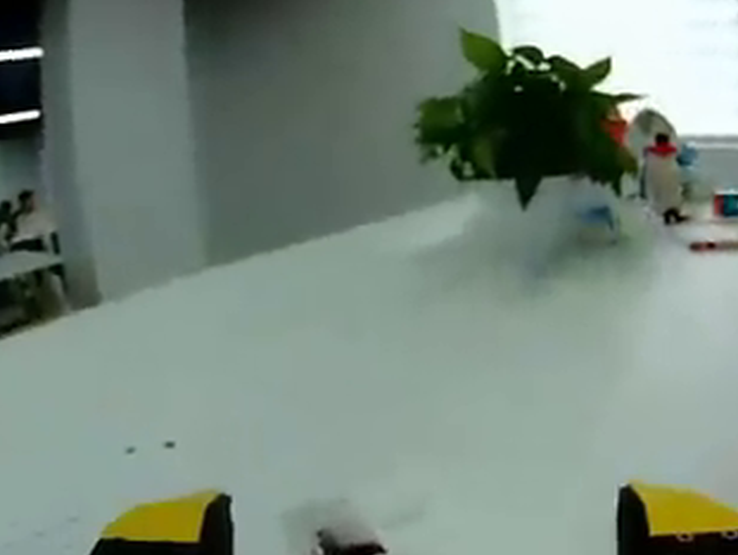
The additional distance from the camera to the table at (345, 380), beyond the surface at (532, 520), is 19.4 cm.
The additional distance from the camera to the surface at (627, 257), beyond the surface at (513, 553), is 47.5 cm.
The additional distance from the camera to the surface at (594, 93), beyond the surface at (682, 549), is 61.6 cm.
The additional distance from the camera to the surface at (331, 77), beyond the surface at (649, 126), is 146.6 cm.
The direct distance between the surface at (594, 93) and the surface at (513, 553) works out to 70.0 cm.
